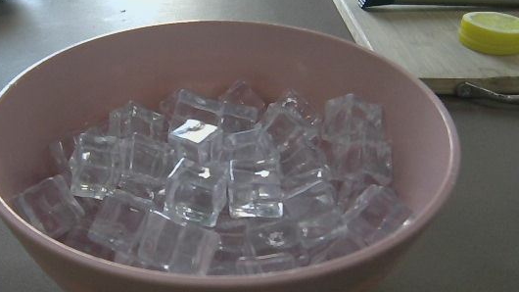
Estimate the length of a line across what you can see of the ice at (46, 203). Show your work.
Real size ≈ 2.5 cm
Endpoints: (35, 185), (65, 233)
Apparent size = √((65 − 35)² + (233 − 185)²) = 57 px
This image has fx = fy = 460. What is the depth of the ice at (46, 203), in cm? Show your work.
Depth = focal length × real size / apparent size = 460 × 2.5 / 57 = 20.2 cm
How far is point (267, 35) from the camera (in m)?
0.30
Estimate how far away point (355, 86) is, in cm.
26.1
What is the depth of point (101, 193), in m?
0.22
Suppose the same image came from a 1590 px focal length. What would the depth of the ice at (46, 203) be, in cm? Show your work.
Depth = focal length × real size / apparent size = 1590 × 2.5 / 57 = 69.7 cm
